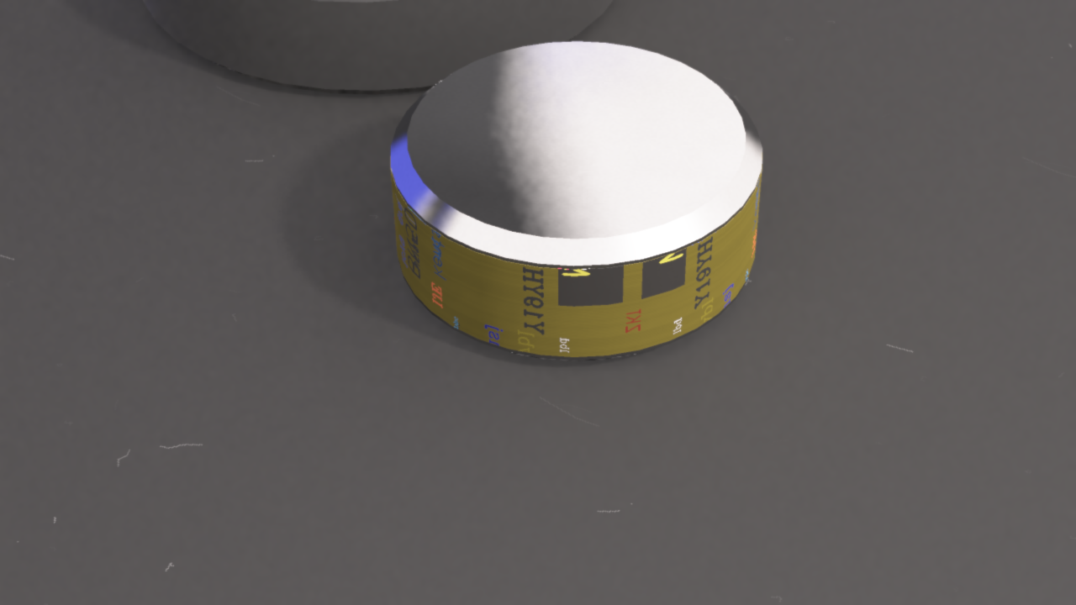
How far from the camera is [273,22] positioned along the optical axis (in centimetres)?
48.4

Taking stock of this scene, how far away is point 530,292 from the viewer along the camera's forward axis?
1.314 ft

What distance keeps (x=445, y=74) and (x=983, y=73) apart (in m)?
0.145

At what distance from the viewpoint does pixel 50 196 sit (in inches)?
18.35

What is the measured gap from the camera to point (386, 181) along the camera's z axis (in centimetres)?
46.9

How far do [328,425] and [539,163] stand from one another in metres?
0.075

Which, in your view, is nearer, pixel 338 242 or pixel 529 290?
pixel 529 290

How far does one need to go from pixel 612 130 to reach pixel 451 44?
0.264 feet

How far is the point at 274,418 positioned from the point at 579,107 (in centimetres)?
10.1

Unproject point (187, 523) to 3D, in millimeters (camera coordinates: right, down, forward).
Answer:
(-72, 45, 381)

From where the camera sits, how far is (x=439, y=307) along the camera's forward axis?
42.0cm

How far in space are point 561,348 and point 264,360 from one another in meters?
0.067

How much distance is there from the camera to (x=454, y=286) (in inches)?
16.17

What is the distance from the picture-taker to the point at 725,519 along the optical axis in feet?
1.247

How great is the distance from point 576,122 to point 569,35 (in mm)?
89

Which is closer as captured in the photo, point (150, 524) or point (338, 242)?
point (150, 524)

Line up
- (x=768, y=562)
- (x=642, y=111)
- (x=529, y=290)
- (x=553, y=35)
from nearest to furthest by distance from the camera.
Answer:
(x=768, y=562) < (x=529, y=290) < (x=642, y=111) < (x=553, y=35)

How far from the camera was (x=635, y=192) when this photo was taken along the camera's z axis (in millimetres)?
406

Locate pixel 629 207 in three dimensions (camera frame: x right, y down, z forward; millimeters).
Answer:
(20, -21, 403)

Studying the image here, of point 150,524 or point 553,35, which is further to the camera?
point 553,35

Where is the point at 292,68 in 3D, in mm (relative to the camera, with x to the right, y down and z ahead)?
(-65, -62, 492)

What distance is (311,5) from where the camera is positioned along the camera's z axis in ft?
1.567

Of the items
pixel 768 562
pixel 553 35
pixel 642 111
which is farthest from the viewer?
pixel 553 35
